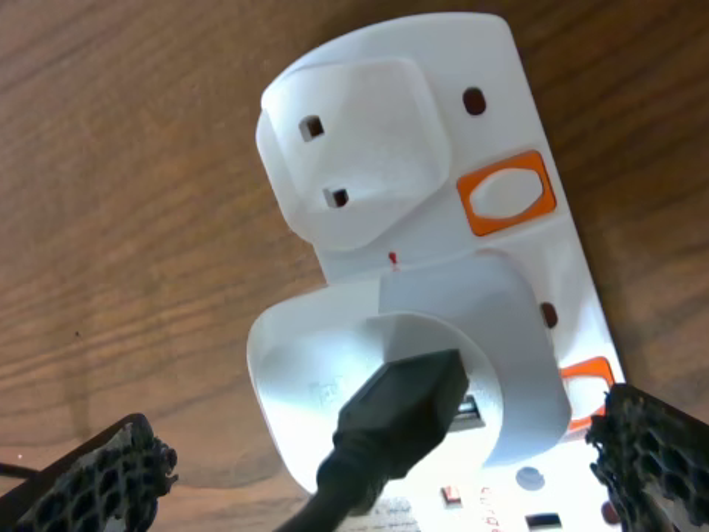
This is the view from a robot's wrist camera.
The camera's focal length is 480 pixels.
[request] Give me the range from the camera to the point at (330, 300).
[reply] 10.3 cm.
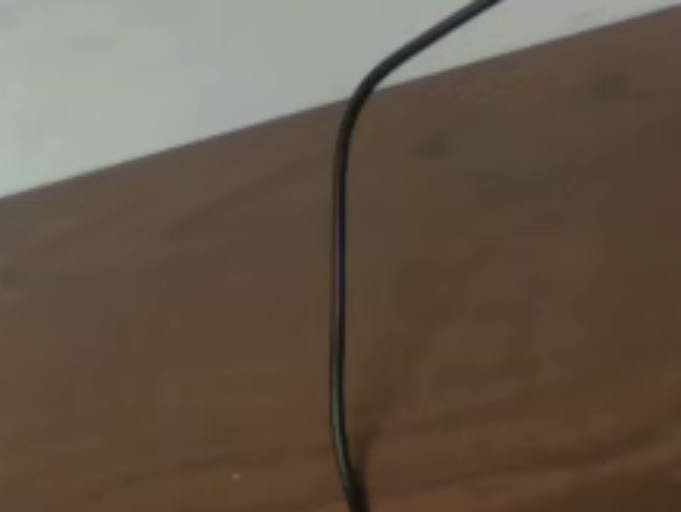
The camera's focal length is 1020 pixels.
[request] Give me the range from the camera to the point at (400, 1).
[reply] 59.2 cm.
